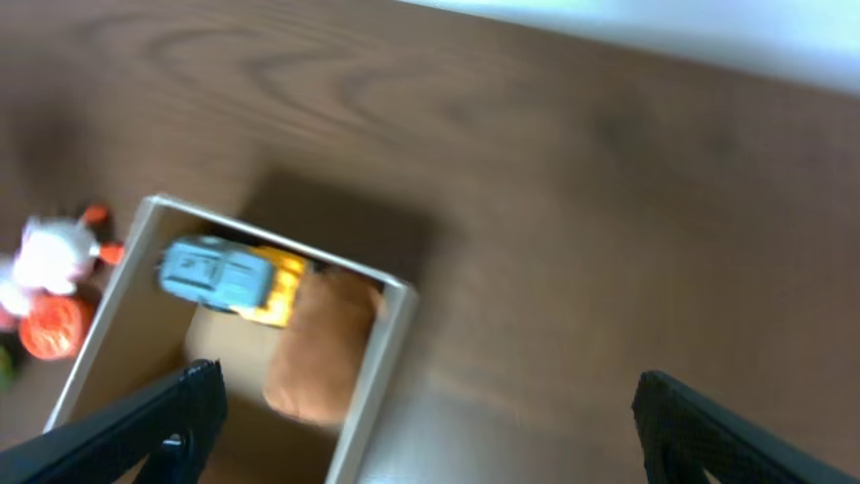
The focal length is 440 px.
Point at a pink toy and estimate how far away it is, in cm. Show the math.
Location: (61, 249)
Endpoints: (35, 218), (70, 293)
Size in pixels = sqrt((70 - 35)^2 + (293 - 218)^2) = 83 px
True size ≈ 7.1 cm
Distance = focal length * true size / size in pixels = 440 * 7.1 / 83 = 37.6 cm
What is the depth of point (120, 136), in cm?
42.2
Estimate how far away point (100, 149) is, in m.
0.42
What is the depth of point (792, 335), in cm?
33.7
